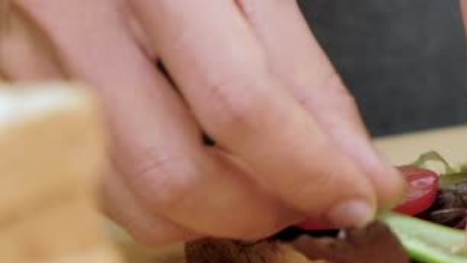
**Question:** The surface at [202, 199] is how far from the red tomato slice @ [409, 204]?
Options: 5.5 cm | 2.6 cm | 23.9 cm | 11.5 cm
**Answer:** 5.5 cm

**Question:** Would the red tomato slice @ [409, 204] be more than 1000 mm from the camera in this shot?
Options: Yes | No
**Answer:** No

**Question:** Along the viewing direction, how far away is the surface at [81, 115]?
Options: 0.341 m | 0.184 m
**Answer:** 0.341 m

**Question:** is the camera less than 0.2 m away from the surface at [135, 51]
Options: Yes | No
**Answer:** No

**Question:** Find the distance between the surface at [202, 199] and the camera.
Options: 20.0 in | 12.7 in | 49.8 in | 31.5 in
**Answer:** 20.0 in

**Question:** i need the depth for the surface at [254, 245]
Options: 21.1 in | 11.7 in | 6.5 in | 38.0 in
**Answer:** 21.1 in

